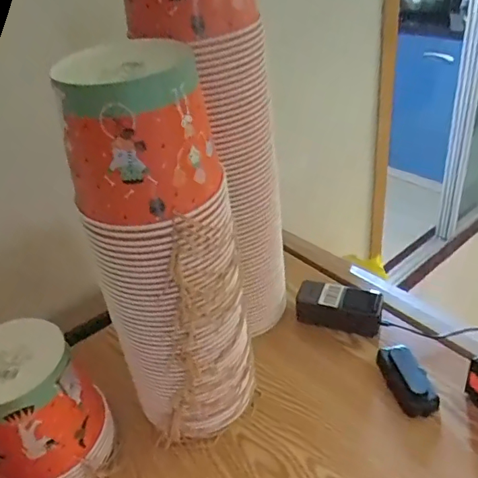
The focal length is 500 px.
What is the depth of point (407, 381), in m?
0.68
